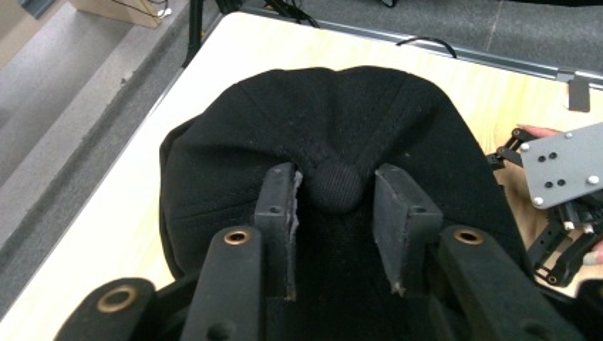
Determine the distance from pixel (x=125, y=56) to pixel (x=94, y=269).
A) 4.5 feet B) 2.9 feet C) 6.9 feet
A
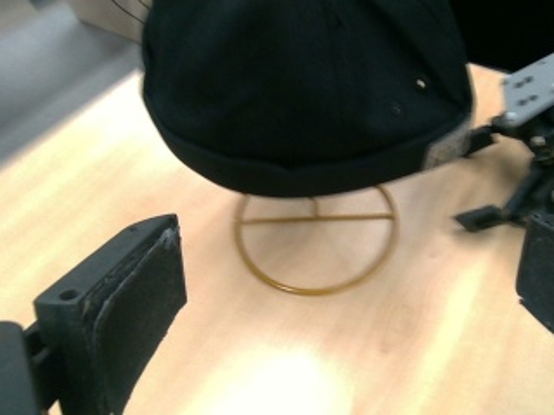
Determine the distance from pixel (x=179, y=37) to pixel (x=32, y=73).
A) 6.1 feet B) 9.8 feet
A
